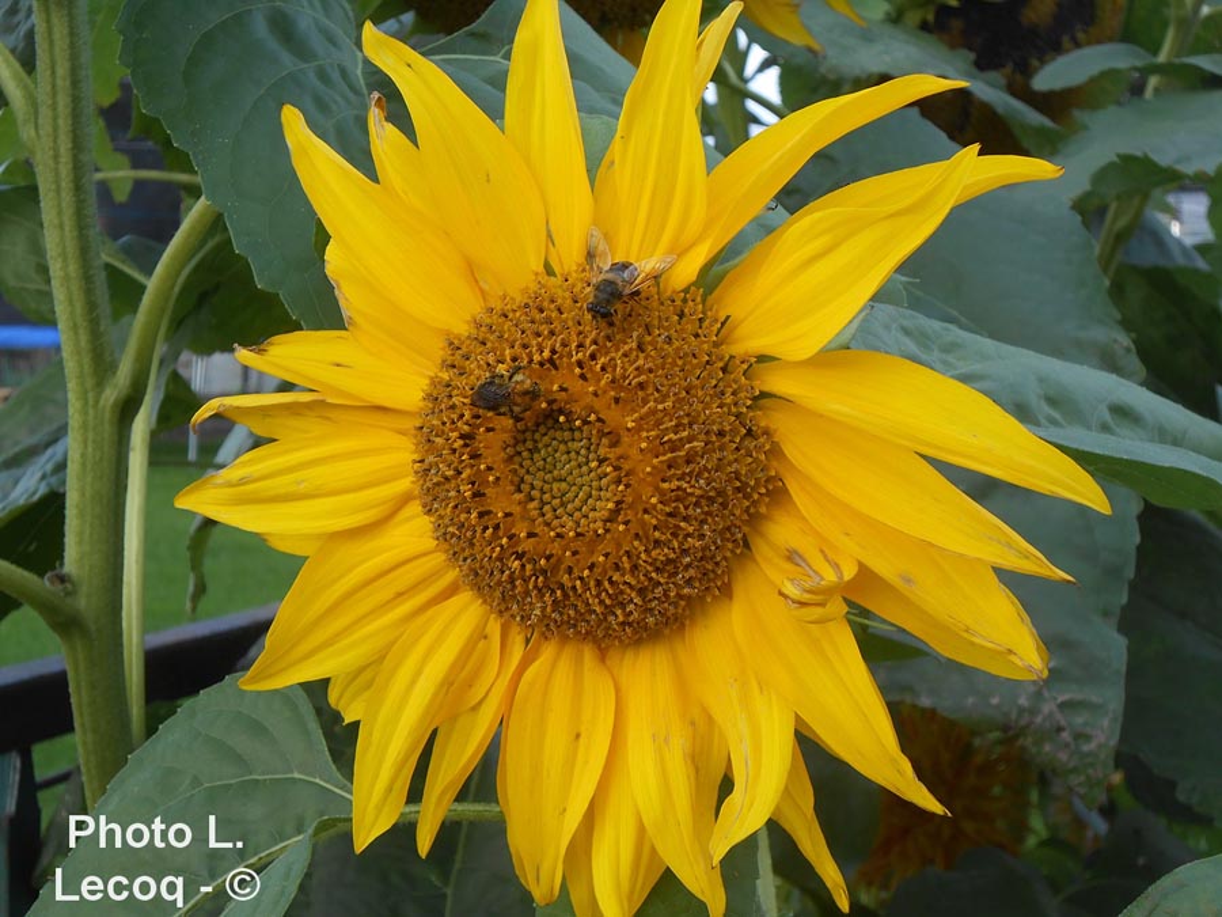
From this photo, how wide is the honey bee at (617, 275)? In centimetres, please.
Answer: 1.7 cm.
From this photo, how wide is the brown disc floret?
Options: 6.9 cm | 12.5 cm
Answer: 6.9 cm
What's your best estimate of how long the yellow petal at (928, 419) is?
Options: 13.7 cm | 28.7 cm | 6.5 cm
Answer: 6.5 cm
